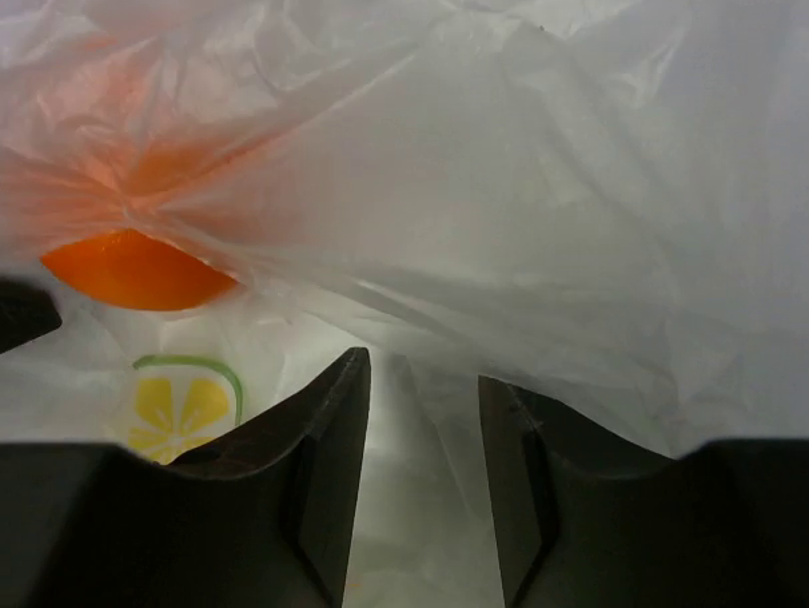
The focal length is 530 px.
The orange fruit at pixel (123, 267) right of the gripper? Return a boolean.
False
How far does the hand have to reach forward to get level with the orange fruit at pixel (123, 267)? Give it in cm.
Only counting the approach direction, the orange fruit at pixel (123, 267) is forward of the fingertip plane by 1.0 cm.
